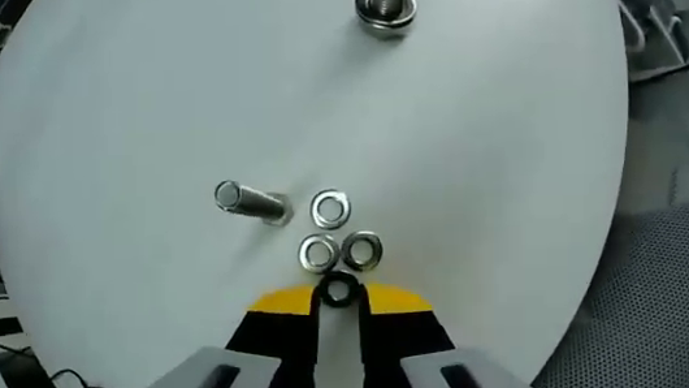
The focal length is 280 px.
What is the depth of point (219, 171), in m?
0.135
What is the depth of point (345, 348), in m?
0.114
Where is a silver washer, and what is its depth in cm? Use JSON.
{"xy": [324, 223], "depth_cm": 12.7}
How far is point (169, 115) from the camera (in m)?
0.144
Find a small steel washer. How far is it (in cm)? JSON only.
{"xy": [362, 236], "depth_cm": 12.5}
